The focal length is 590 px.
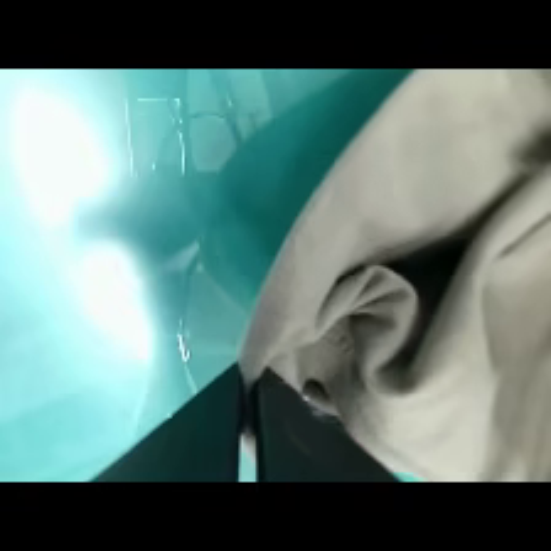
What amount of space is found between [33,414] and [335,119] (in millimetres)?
158

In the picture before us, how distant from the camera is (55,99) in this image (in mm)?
191

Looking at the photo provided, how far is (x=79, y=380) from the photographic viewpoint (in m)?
0.226

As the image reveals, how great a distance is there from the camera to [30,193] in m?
0.199

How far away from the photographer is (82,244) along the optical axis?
20.8cm

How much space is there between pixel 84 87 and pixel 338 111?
8.4 cm

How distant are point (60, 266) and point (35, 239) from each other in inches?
0.49

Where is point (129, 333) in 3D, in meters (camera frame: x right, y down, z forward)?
(-0.048, 0.018, 0.222)

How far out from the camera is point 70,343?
0.722ft

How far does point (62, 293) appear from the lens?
0.213m

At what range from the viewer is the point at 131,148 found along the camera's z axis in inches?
7.83

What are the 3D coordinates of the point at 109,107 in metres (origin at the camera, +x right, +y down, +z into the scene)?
(-0.048, -0.059, 0.194)

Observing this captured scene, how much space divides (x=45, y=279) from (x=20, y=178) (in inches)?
1.42

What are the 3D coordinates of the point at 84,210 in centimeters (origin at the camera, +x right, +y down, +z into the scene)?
(-5.9, -2.6, 20.4)

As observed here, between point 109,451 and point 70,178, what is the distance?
0.363 ft

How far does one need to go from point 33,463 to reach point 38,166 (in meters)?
0.119

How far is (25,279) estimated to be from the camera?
0.209 m

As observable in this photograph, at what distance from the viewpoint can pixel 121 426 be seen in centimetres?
23.5
